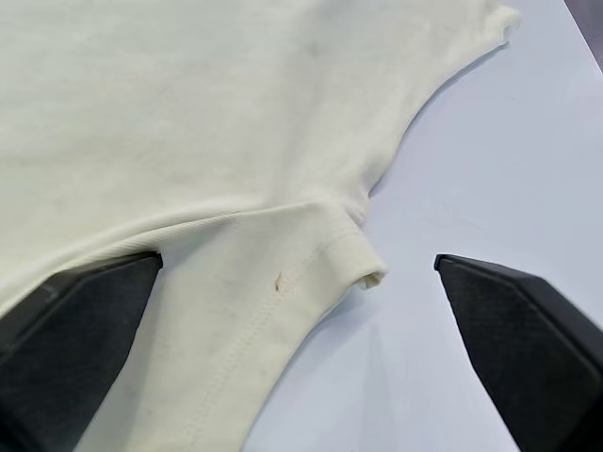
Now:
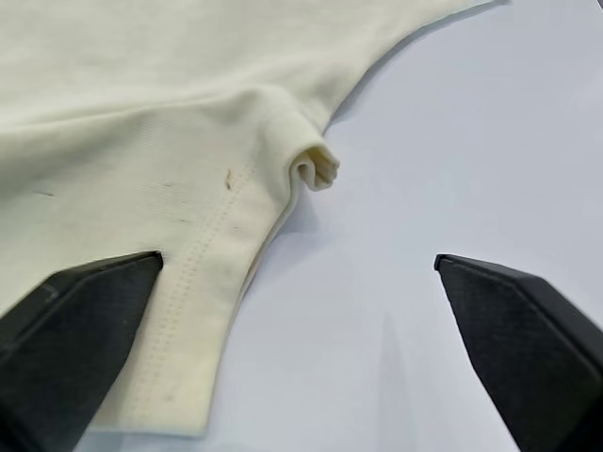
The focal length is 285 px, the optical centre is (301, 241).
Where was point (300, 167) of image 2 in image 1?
moved
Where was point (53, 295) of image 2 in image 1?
on the gripper
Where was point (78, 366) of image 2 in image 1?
on the gripper
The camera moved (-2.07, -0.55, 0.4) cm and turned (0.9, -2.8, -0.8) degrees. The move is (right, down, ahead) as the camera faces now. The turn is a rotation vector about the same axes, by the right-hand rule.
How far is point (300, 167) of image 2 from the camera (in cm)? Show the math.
Same point in image 1: it moved, so can't triangulate
Estimated depth: about 10.8 cm
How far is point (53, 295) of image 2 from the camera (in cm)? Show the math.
Same point in image 1: it moves with the camera, so can't triangulate
Estimated depth: about 5.9 cm
